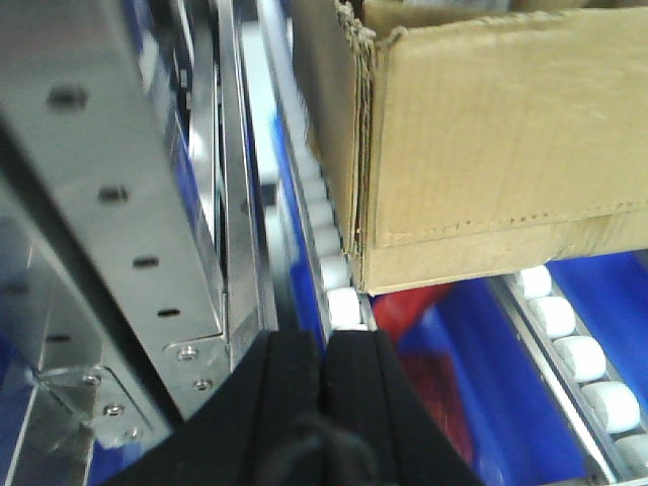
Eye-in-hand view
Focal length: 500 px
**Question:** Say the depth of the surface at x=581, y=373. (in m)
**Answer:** Approximately 0.332m.

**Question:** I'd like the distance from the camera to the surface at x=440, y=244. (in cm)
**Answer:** Estimated at 31.9cm.

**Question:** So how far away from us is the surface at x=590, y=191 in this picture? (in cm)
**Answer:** It's 31.1cm away.

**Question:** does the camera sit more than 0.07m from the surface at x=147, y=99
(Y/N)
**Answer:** Y.

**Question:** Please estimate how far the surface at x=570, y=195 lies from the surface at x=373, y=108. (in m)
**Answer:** I get 0.148m.

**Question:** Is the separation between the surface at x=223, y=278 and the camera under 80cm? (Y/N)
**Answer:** Y.

